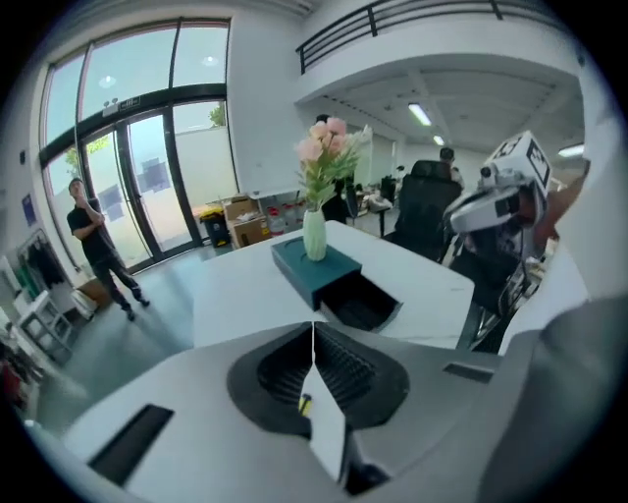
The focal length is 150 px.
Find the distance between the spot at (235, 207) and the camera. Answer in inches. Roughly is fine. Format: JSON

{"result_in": 80}

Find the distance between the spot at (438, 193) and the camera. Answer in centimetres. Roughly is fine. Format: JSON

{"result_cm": 96}

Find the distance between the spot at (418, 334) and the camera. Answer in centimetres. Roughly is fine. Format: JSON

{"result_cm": 24}

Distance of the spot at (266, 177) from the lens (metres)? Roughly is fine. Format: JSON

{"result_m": 2.43}

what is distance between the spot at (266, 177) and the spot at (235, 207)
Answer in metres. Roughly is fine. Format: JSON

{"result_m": 0.84}

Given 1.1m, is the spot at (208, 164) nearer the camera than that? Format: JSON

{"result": false}

